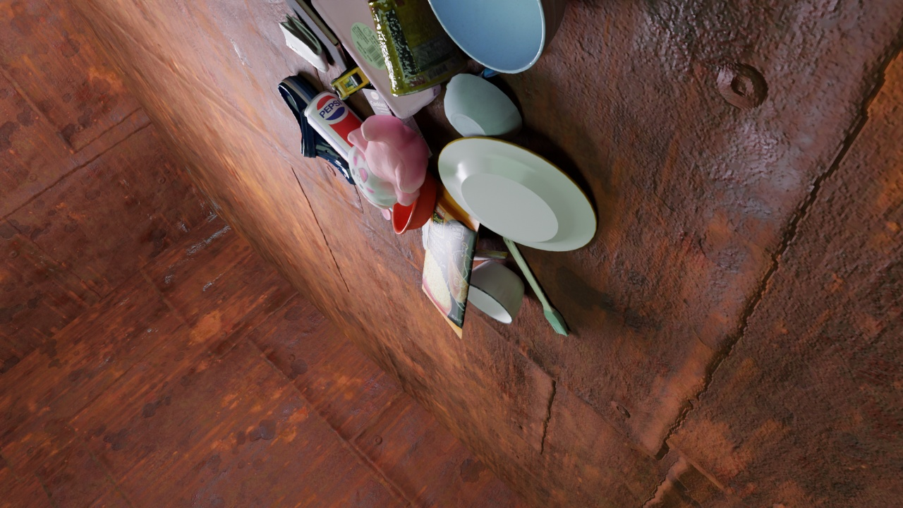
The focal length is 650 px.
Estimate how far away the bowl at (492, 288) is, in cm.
112.3
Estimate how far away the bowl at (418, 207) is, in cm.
108.4
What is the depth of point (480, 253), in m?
1.11
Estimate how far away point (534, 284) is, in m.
1.07
